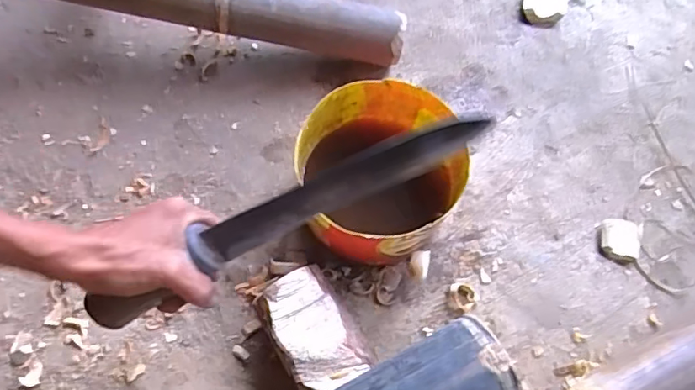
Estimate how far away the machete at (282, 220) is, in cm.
39.3
